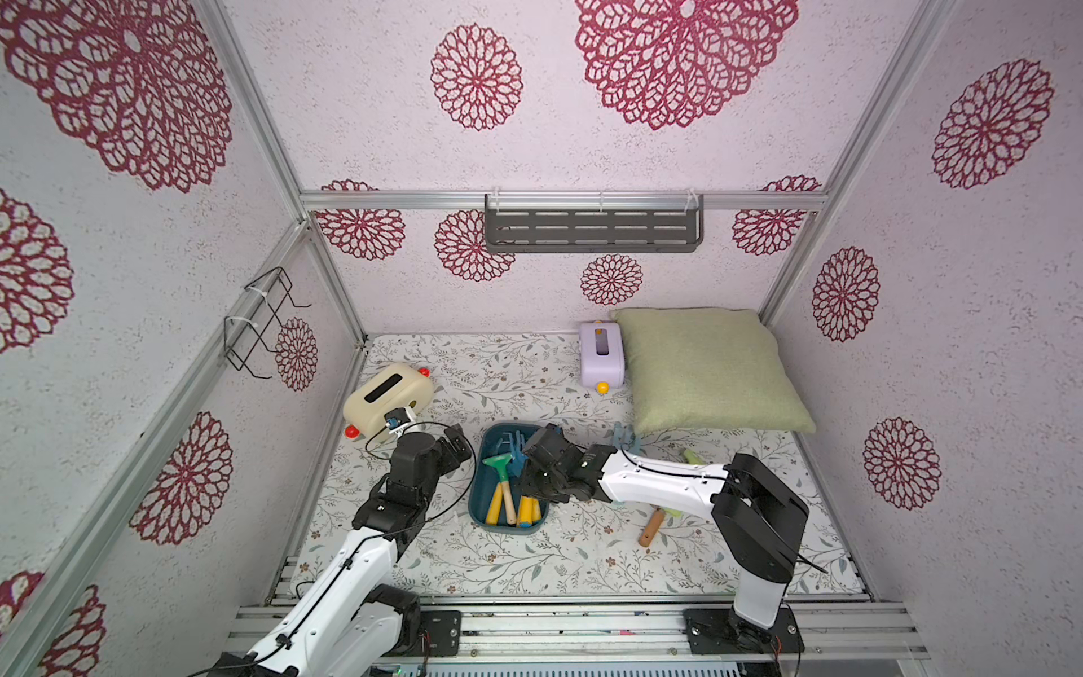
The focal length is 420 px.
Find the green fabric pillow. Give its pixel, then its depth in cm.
(690, 370), 98.5 cm
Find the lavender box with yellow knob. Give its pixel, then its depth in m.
(602, 356), 1.057 m
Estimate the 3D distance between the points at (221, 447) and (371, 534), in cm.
40.3
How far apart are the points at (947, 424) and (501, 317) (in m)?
1.00
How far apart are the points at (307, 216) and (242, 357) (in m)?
0.39
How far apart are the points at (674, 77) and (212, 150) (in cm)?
83.3
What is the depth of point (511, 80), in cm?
78.8
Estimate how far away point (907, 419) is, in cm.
78.2
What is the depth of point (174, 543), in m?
0.65
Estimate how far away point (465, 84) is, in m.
0.79
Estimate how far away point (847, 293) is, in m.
0.93
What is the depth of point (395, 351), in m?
1.21
